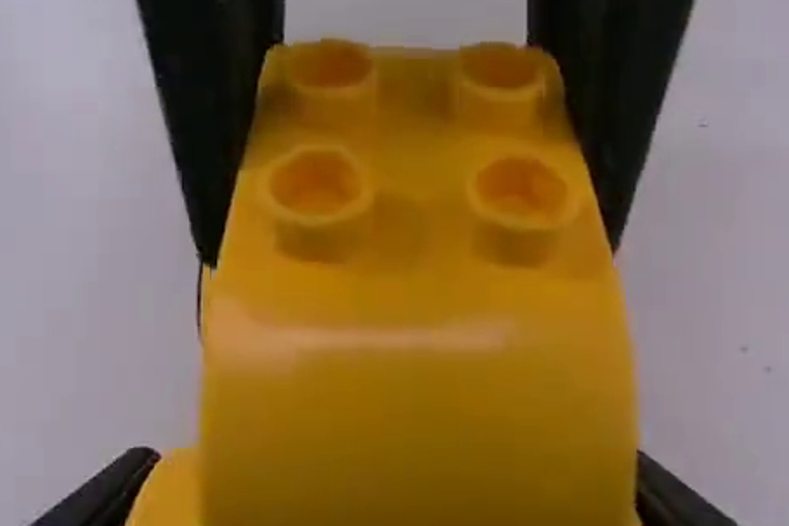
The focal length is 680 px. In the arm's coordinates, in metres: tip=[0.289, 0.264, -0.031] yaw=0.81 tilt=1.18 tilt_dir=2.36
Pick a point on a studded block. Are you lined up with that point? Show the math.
Studded block: pixel (411, 417)
Spot straight below the gripper: (383, 483)
Offset right in the image ≈ 0.000 m
Offset up in the image ≈ -0.012 m (measured parallel to the ground, though from here the point appears above the landing spot)
Image right, in the arm's axes = (cos(yaw), sin(yaw)) = (cos(0.81), sin(0.81)) = (0.689, 0.724)
Image up, in the arm's axes = (-sin(yaw), cos(yaw)) = (-0.724, 0.689)
Move = offset right * image right + offset up * image up = 0.000 * (0.689, 0.724) + (-0.012) * (-0.724, 0.689) = (0.009, -0.008) m
Target = tip + move = (0.289, 0.264) + (0.009, -0.008) = (0.298, 0.256) m
Distance to move = sqrt(0.009^2 + (-0.008)^2) = 0.012 m
Lined up (within 0.02 m)? 0.012 < 0.02, so yes
